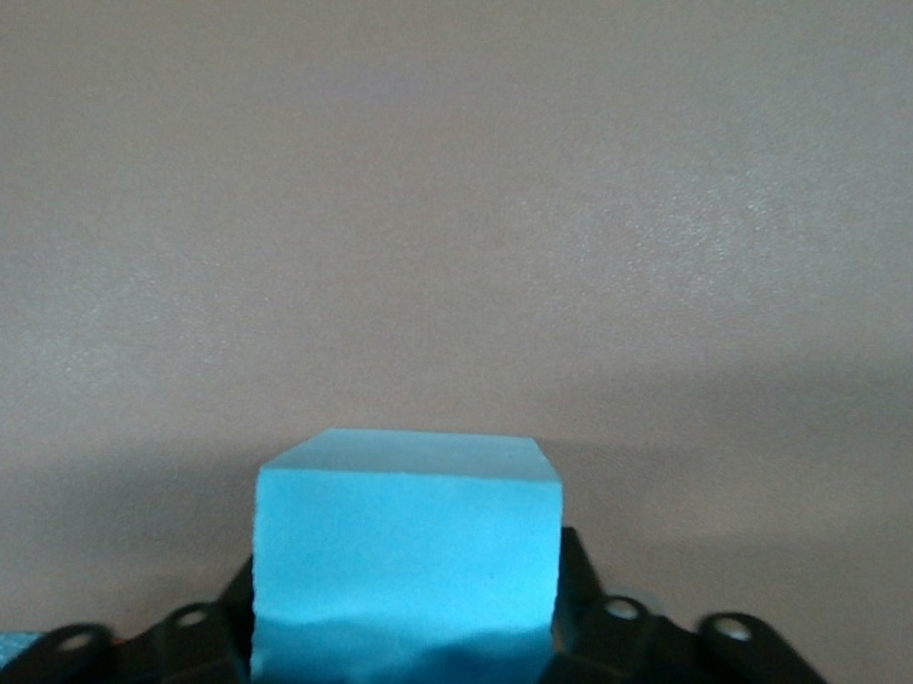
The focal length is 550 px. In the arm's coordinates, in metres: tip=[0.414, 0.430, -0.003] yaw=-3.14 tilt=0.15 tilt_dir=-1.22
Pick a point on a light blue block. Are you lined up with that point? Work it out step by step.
Light blue block: at (407, 545)
Going straight down, the gripper lands at: (423, 544)
Gap right in the image ≈ 0.004 m
Gap up in the image ≈ 0.019 m
Image right, in the arm's axes = (cos(yaw), sin(yaw)) = (cos(-3.14), sin(-3.14)) = (-1.000, -0.002)
Image up, in the arm's axes = (-sin(yaw), cos(yaw)) = (0.002, -1.000)
Move = gap right × image right + gap up × image up = 0.004 × (-1.000, -0.002) + 0.019 × (0.002, -1.000) = (-0.004, -0.019) m
New position = tip + move = (0.414, 0.430) + (-0.004, -0.019) = (0.410, 0.411) m
Distance to move = √((-0.004)² + (-0.019)²) = 0.019 m
Lined up (within 0.02 m)? 0.019 < 0.02, so yes
